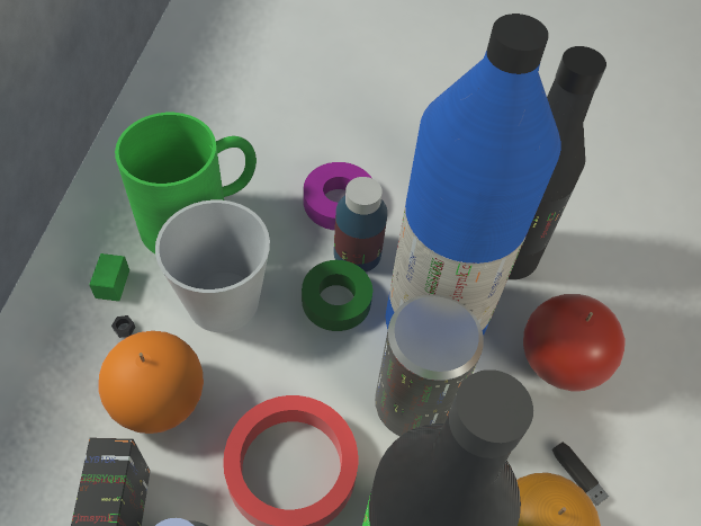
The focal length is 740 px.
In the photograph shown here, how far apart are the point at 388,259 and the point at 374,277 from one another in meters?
0.025

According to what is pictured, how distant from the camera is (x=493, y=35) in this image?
39.2 centimetres

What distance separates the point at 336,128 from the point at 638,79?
13.92 inches

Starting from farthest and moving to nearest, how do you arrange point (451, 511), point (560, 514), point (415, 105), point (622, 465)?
point (415, 105) > point (622, 465) > point (560, 514) > point (451, 511)

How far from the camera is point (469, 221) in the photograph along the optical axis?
1.515 feet

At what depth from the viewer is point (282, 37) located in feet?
2.784

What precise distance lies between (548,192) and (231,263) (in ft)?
0.907

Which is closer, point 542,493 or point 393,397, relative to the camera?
point 542,493

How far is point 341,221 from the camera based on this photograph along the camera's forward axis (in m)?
0.626

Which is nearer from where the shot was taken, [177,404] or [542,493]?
[542,493]

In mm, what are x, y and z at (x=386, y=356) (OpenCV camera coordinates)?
(25, 66, 521)

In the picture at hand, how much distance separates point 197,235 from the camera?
62.1cm

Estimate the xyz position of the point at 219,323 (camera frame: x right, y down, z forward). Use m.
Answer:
(-0.109, 0.051, 0.614)

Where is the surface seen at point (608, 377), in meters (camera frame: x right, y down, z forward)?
(0.203, 0.091, 0.585)

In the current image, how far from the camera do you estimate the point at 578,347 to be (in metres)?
0.567

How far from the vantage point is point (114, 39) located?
1.225 metres

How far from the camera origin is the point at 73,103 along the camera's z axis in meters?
1.130

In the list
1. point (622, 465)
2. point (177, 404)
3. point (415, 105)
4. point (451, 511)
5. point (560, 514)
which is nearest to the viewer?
point (451, 511)

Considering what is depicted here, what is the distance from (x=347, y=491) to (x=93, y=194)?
0.378 meters

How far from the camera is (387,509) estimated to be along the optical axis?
1.197 feet

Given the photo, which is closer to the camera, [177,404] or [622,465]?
[177,404]

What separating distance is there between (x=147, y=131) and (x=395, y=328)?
29.0 cm

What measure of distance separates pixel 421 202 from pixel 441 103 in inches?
2.66
